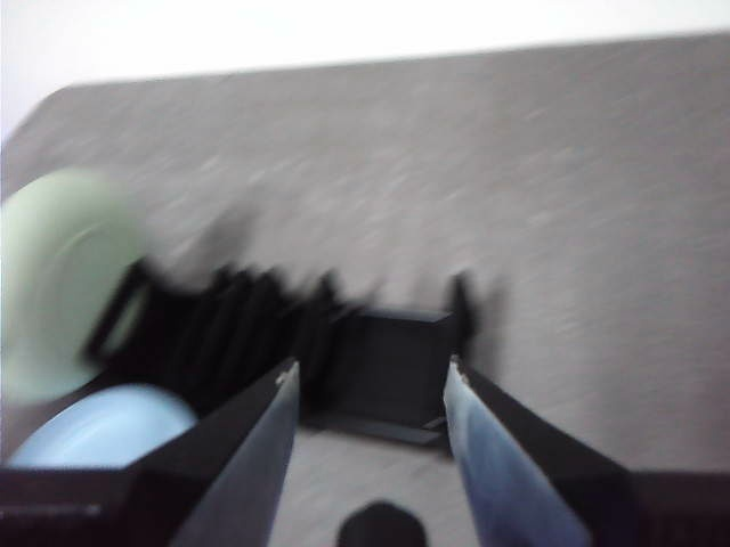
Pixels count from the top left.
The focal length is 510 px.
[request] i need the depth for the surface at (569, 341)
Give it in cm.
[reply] 40.5cm
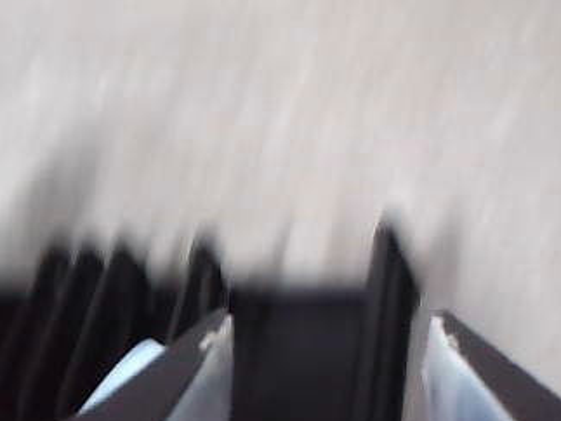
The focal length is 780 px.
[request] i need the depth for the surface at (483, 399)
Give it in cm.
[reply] 9.8cm
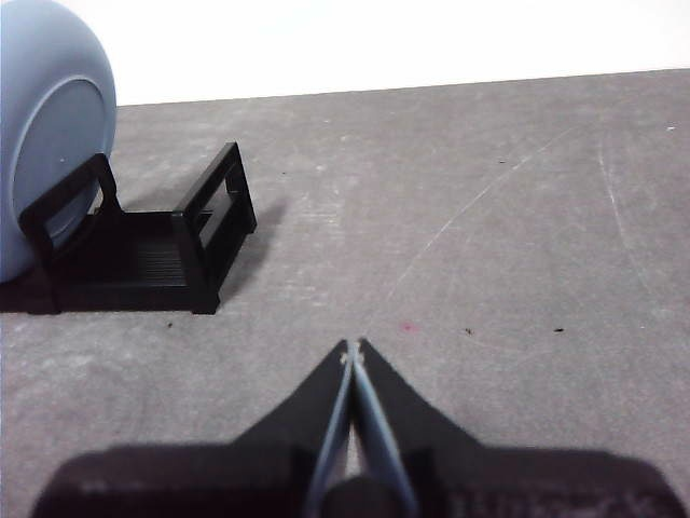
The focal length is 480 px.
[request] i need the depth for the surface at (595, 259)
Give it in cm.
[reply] 34.5cm
